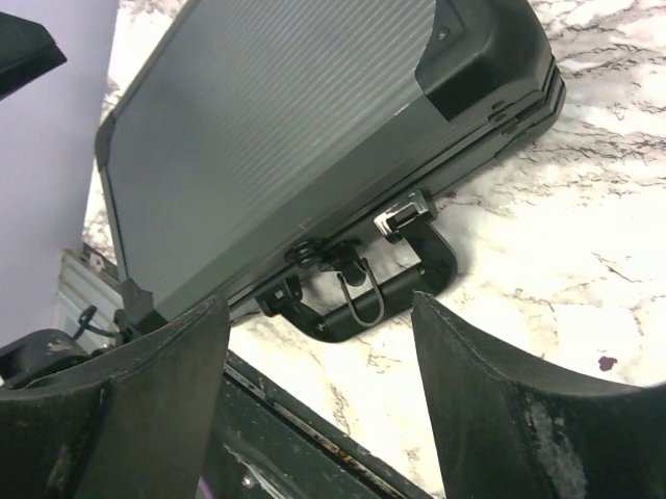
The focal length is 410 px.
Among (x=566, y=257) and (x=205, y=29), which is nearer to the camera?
(x=566, y=257)

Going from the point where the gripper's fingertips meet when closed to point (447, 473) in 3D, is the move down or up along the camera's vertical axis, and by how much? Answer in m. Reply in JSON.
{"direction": "down", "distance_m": 0.039}

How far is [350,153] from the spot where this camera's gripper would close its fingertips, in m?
0.093

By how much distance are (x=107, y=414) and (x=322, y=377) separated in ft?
0.941

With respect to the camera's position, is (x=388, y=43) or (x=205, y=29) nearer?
(x=388, y=43)

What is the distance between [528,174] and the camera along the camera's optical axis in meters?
0.252

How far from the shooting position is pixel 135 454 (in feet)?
0.267

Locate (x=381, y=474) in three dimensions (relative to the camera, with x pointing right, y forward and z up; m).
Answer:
(0.035, 0.316, -0.173)

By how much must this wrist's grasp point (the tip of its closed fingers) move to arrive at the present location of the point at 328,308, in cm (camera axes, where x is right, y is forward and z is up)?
(-0.1, 19.3, -2.7)

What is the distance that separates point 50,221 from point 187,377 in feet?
2.104

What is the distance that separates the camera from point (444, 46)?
6.86 inches

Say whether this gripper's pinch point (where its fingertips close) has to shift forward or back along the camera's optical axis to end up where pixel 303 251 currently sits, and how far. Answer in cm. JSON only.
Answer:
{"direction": "forward", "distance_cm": 11.7}

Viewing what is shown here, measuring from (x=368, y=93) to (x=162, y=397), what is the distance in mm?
166

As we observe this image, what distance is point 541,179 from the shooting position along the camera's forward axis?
248 mm

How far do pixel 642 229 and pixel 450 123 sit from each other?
0.129 m

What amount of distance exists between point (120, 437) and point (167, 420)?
0.021 meters

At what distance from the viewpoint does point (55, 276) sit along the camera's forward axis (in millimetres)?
644

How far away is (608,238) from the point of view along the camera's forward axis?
228 millimetres

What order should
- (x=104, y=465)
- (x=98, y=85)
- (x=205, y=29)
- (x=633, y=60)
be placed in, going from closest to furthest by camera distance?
(x=104, y=465), (x=633, y=60), (x=205, y=29), (x=98, y=85)

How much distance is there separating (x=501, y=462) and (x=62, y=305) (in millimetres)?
746

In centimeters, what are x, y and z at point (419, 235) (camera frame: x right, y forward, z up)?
(5.2, 25.3, 1.1)

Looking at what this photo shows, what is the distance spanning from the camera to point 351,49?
0.684 ft

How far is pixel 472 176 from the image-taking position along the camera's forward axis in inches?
10.69

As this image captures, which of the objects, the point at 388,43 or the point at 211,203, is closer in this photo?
the point at 388,43

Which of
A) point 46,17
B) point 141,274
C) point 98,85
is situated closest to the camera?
point 141,274

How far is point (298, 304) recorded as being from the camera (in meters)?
0.314

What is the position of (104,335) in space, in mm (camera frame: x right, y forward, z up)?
(-305, 532, -109)
